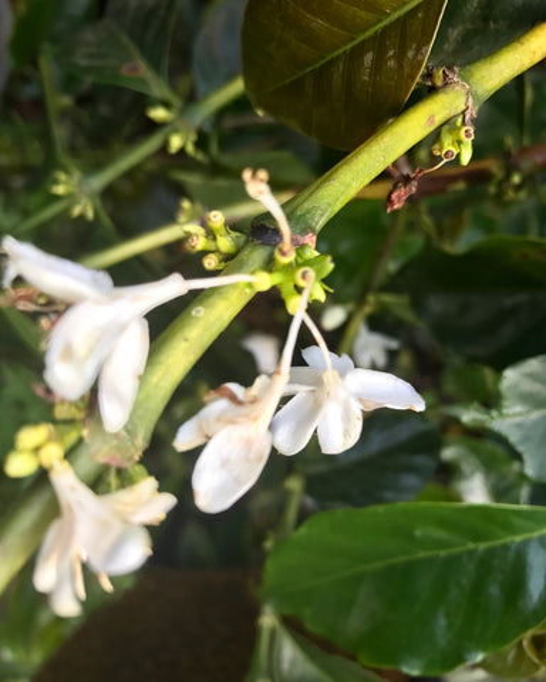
> how far between the cluster of green buds at column 299, row 276 and the white petal at column 122, row 375
Give it in cm. Roughly is fine.
about 3 cm
> longest dimension the cluster of green buds at column 299, row 276
Give it in cm. Roughly is fine.
about 1 cm
> Need depth of the cluster of green buds at column 299, row 276 from the camera. Give it in cm. Roughly is fine.
about 15 cm
